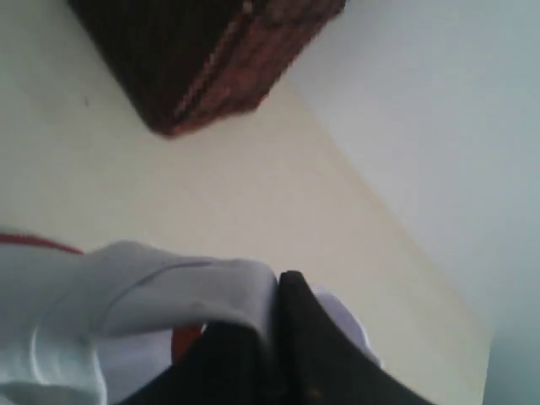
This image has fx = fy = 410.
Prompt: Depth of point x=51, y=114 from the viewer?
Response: Approximately 0.488 m

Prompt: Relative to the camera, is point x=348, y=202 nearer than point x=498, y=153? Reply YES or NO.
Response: NO

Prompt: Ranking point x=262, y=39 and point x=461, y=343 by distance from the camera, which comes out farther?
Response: Point x=461, y=343

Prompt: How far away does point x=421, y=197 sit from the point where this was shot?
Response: Approximately 0.749 m

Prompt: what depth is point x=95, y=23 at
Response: Approximately 0.562 m

